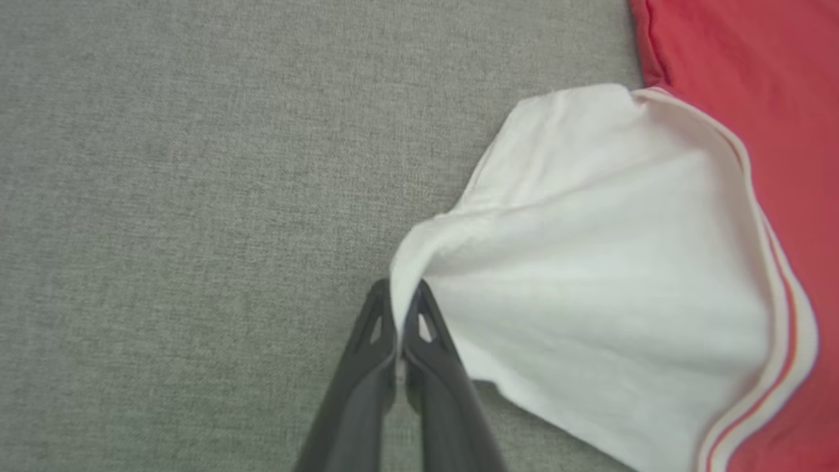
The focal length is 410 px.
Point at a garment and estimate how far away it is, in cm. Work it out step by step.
Pixel: (601, 261)
Edge pixels: (475, 170), (796, 383)
Apparent span = sqrt((796 - 475)^2 + (383 - 170)^2) = 385 px
Actual span ≈ 12.3 cm
Distance = focal length * actual span / apparent span = 410 * 12.3 / 385 = 13.1 cm
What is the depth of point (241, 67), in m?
0.15
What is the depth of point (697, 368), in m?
0.13
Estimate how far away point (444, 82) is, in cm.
15.9
